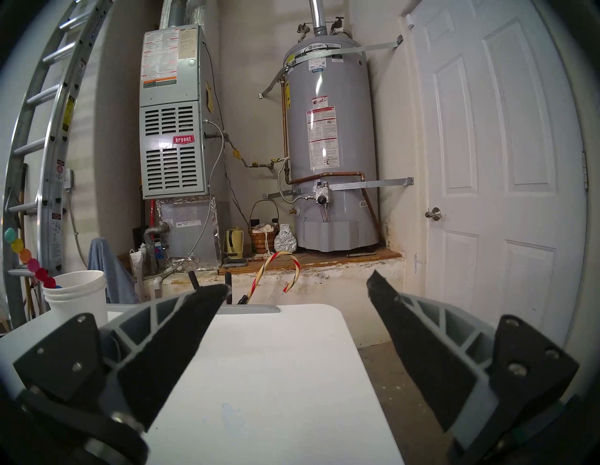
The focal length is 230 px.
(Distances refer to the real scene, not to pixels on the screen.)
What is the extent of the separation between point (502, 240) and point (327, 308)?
0.81m

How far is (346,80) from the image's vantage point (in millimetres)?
1367

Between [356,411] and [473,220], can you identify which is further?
[473,220]

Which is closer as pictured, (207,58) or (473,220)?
(473,220)

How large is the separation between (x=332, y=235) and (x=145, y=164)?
1139mm

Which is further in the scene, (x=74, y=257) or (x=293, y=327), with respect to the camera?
(x=74, y=257)

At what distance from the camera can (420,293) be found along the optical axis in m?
1.27

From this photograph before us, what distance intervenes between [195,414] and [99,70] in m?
1.75

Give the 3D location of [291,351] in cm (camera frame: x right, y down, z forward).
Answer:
(-0.6, 17.2, 30.9)

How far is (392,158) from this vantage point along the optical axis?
1.43 m

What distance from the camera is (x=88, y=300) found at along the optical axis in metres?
0.24

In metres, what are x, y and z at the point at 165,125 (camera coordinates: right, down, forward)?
(-0.709, -0.559, 1.150)

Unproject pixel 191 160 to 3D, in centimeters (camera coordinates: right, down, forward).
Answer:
(-56.7, -36.7, 118.8)

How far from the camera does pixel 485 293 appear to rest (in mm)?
843

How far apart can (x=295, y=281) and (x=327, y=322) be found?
836mm

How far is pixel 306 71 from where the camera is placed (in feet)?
4.57

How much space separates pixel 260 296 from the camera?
4.262ft

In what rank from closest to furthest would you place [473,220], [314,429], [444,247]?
[314,429] → [473,220] → [444,247]

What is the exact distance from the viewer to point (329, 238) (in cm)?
138.5

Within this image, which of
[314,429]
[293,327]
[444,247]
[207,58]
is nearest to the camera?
[314,429]

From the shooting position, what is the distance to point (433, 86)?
3.375ft

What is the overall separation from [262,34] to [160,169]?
164.3 centimetres

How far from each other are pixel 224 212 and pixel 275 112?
987 mm
